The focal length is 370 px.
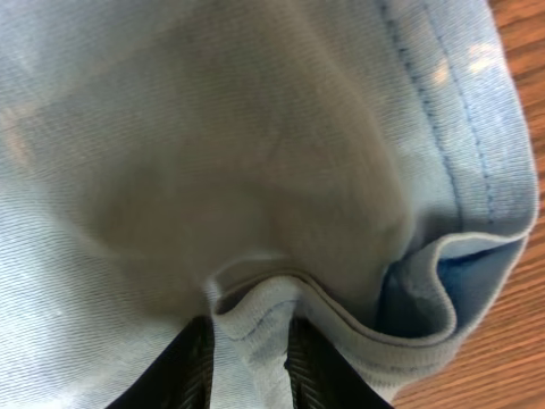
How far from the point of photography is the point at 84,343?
9.2 cm

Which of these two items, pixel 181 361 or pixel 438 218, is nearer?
pixel 181 361

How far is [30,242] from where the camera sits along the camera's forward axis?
0.08 meters

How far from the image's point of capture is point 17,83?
0.216ft

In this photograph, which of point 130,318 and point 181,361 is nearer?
point 181,361

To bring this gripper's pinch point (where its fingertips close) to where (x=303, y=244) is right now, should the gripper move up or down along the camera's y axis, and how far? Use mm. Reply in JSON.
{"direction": "up", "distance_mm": 25}

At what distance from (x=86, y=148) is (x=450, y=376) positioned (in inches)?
4.76

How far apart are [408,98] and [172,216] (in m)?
0.06

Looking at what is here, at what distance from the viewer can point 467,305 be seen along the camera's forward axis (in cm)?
9.5

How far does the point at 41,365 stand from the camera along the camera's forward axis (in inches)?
3.68

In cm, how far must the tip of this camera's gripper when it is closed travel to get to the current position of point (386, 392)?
4.0

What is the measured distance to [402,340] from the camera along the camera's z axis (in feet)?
0.30

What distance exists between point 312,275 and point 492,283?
45 mm

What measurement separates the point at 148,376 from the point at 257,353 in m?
0.04

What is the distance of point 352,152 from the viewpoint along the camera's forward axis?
0.08 meters

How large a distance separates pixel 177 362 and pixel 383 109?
64 mm

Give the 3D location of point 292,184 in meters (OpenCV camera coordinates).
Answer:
(0.004, -0.004, 0.081)

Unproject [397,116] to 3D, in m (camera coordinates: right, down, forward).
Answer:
(0.026, -0.018, 0.078)

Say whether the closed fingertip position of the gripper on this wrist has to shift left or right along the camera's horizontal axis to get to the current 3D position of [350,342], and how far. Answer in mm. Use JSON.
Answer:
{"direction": "right", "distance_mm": 25}

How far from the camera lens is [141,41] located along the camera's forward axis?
0.217 feet

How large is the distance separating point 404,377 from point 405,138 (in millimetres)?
60

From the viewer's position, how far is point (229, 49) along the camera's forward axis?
69 millimetres

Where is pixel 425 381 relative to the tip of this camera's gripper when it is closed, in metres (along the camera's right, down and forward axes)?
(0.053, 0.020, 0.021)

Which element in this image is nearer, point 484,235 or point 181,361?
point 181,361

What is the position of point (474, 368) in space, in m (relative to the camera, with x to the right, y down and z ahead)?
(0.061, 0.050, 0.116)
